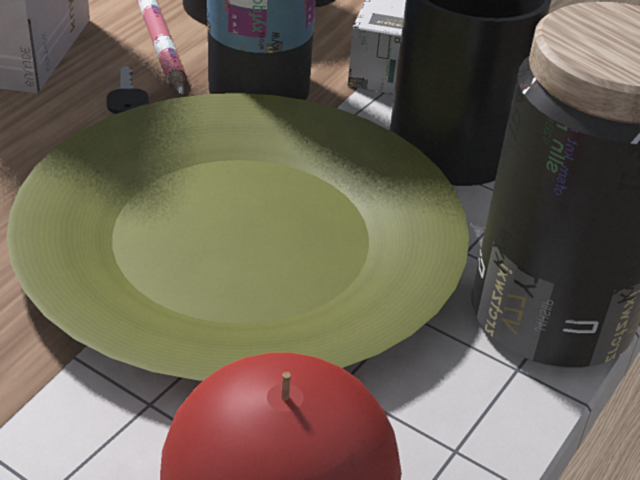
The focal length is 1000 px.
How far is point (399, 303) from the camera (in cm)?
43.7
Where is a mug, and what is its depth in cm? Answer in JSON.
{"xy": [461, 80], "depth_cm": 49.1}
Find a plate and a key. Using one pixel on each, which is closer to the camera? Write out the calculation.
Plate: at (237, 234), depth ≈ 48.1 cm
Key: at (126, 94), depth ≈ 57.4 cm
Compare the depths: 48.1 < 57.4
Answer: plate
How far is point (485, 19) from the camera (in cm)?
47.0
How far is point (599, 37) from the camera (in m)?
0.369
